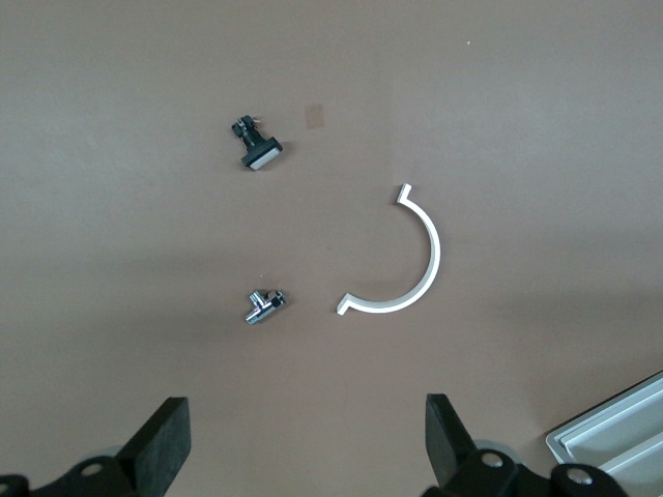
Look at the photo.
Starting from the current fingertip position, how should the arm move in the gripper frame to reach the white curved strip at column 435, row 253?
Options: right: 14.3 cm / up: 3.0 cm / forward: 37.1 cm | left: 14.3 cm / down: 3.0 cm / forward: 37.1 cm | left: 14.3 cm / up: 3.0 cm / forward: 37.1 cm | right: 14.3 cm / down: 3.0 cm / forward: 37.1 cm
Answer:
right: 14.3 cm / up: 3.0 cm / forward: 37.1 cm
